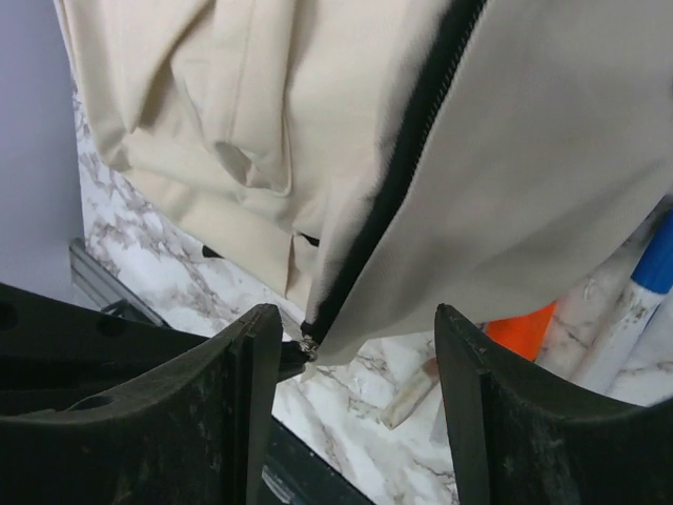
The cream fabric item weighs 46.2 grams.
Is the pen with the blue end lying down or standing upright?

It is lying down on the surface.

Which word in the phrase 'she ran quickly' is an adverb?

The adverb is 'quickly', because it describes how she ran.

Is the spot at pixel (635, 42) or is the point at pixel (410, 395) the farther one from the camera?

The point at pixel (410, 395)

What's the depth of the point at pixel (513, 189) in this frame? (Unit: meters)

0.134 m

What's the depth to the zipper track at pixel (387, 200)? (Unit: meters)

0.123 m

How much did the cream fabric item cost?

The photo can't tell us that.

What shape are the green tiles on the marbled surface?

The surface isn't green; it's white with grey veining.

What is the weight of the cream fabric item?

The cream fabric item weighs 46.2 grams.

